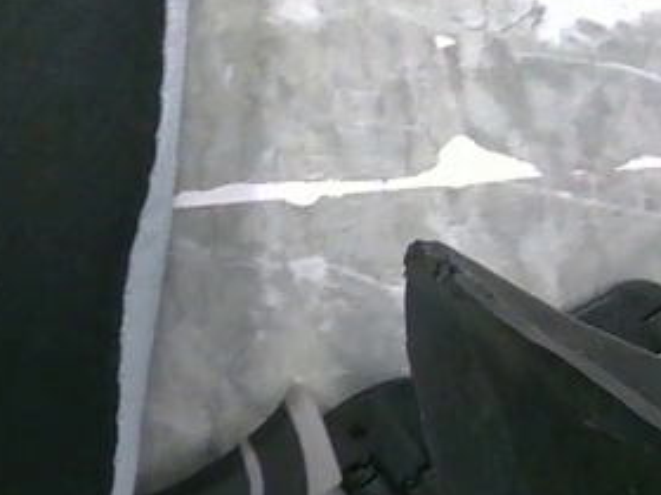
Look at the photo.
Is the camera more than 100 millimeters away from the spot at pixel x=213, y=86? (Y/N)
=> Y
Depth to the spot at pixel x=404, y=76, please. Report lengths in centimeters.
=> ~21.5 centimeters
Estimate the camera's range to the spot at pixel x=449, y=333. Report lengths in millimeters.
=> ~133 millimeters
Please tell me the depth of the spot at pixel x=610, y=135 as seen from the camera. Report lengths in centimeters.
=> ~22.7 centimeters
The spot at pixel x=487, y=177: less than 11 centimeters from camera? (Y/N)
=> N
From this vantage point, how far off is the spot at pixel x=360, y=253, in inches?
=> ~8.7 inches
